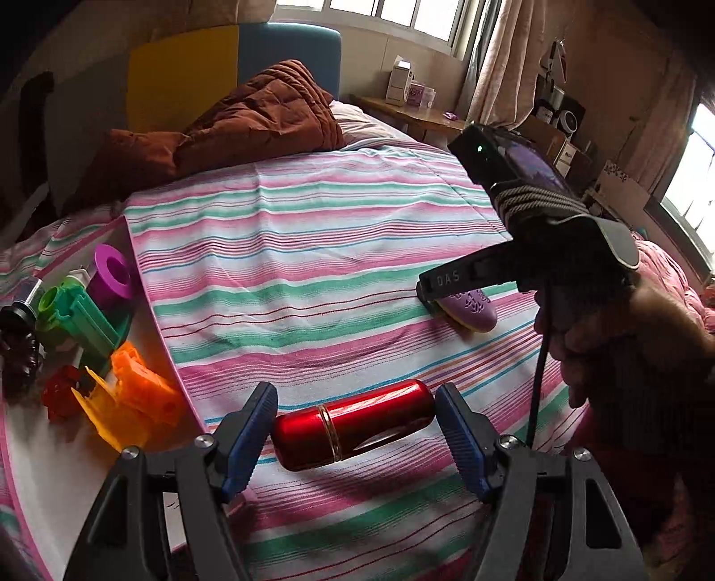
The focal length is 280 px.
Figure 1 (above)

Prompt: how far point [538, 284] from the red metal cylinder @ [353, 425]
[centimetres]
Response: 10.9 centimeters

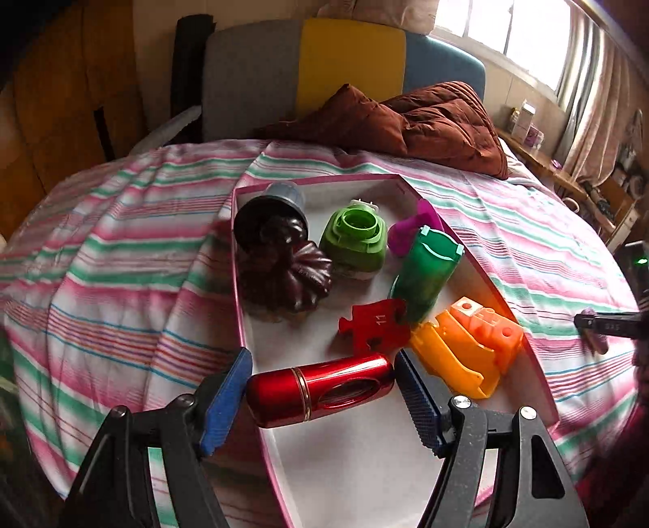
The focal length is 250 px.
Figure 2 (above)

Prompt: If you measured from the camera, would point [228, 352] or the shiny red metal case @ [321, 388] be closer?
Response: the shiny red metal case @ [321, 388]

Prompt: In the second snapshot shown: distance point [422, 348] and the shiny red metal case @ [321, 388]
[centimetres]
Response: 8.8 centimeters

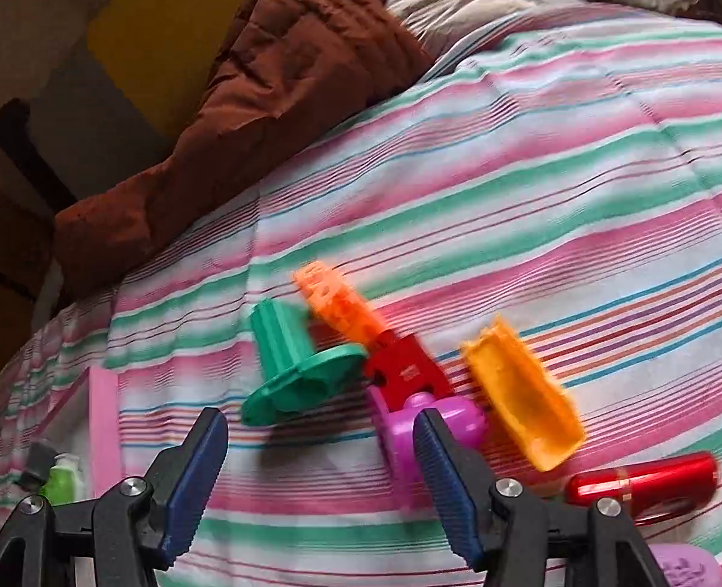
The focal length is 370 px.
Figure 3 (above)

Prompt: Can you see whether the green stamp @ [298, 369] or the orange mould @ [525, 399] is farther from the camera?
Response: the green stamp

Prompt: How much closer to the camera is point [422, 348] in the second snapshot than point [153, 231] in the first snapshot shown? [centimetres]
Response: 8.2 centimeters

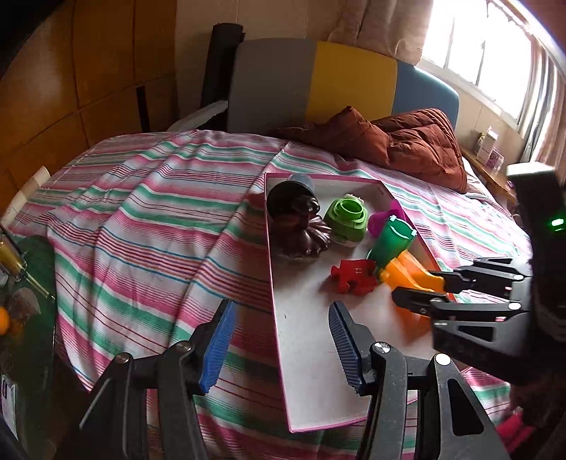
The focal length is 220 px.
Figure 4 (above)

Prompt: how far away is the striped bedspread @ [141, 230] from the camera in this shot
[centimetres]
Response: 25.2 centimeters

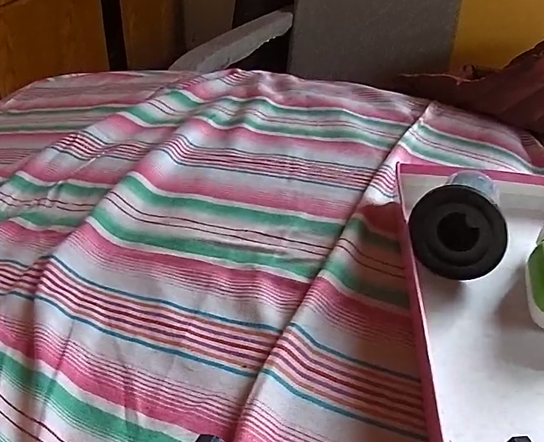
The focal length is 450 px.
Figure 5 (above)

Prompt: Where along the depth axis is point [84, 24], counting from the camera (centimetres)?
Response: 102.5 centimeters

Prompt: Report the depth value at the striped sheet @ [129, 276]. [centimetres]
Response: 28.9 centimeters

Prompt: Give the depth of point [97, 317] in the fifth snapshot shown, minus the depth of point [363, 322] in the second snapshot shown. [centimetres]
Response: 10.6 centimeters

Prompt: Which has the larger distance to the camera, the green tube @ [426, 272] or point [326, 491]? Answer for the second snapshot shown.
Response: the green tube @ [426, 272]

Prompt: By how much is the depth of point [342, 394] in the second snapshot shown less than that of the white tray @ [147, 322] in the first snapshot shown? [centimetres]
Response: 6.7 centimeters

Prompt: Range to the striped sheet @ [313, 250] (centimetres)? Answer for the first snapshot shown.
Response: 26.2 centimeters

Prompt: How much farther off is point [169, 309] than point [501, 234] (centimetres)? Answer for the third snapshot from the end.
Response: 9.7 centimeters

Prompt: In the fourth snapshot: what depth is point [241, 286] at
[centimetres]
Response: 20.8 centimeters

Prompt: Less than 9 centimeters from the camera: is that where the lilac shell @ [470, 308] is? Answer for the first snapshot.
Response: no

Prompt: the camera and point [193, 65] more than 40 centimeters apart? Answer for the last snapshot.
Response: yes

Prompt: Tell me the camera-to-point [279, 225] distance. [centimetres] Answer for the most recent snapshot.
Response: 31.5 centimeters

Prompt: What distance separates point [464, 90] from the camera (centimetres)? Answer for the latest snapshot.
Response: 45.7 centimeters

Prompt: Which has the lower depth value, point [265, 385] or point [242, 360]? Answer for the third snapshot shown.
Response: point [265, 385]

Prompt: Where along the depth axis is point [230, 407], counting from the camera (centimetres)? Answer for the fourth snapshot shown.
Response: 13.0 centimeters

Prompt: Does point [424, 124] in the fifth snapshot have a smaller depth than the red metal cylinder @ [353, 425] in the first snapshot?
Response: no

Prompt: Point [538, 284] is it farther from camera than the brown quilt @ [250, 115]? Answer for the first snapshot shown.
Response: no

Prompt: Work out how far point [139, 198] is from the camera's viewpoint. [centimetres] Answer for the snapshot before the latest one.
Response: 28.8 centimeters

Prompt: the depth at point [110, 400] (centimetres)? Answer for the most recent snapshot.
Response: 21.2 centimeters

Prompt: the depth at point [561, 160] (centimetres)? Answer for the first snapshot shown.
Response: 144.5 centimeters

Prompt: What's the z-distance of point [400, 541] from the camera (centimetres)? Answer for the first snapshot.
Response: 11.4 centimeters

